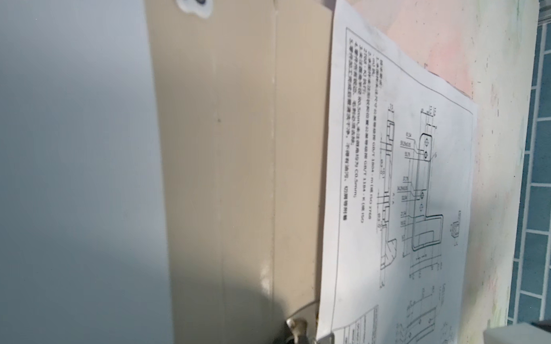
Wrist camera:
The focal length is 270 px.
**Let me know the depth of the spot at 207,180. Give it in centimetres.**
Approximately 7.3cm

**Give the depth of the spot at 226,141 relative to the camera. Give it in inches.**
Approximately 3.0in

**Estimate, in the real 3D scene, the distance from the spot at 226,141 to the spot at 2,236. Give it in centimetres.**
Approximately 4.8cm

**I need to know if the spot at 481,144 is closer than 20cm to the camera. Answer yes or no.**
No

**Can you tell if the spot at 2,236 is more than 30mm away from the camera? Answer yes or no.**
Yes

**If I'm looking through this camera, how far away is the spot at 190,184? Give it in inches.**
Approximately 2.8in

